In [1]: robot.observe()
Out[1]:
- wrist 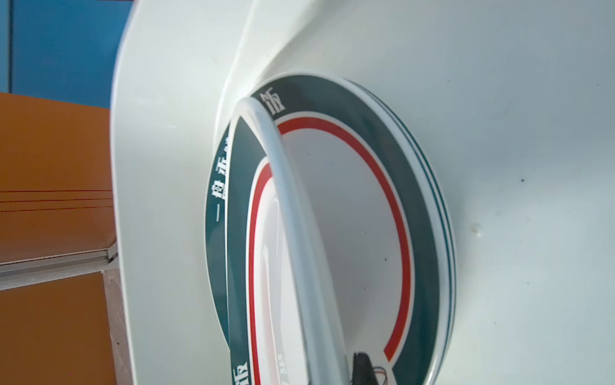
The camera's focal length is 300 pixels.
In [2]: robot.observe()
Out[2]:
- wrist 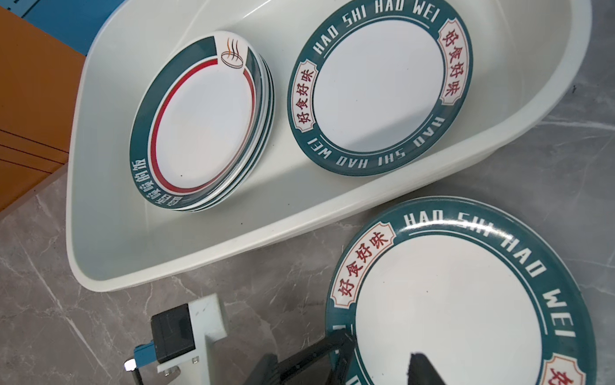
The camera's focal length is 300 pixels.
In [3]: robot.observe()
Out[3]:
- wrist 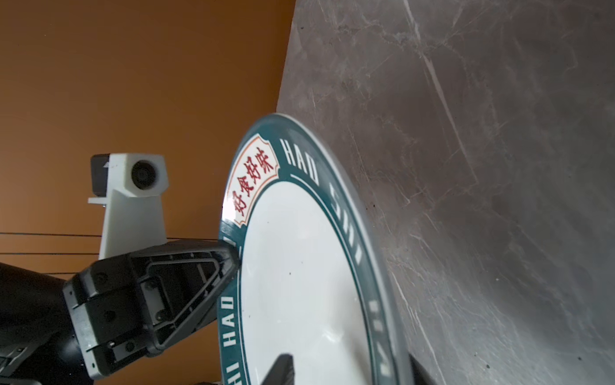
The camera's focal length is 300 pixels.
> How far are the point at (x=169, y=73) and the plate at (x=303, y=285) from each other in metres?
Somewhere around 0.577 metres.
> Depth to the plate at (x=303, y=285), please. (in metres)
That's 0.134 metres.
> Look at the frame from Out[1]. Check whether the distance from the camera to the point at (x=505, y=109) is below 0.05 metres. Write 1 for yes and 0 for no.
0
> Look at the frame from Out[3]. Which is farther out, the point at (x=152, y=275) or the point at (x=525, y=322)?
It's the point at (x=152, y=275).
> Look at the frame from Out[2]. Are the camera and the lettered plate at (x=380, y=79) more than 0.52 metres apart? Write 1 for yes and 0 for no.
0
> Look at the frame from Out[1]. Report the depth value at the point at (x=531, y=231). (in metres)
About 0.110 metres.
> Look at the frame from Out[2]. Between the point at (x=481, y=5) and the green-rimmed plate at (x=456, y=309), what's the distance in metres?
~0.248 metres
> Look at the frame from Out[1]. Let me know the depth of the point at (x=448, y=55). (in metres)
Its depth is about 0.132 metres.
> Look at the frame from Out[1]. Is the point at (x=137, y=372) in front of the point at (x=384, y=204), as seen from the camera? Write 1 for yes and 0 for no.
0
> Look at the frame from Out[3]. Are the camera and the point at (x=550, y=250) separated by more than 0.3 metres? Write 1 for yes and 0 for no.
0
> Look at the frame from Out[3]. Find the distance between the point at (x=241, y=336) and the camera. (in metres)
Approximately 0.198 metres.
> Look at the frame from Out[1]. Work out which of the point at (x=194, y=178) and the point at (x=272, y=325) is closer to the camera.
The point at (x=272, y=325) is closer.
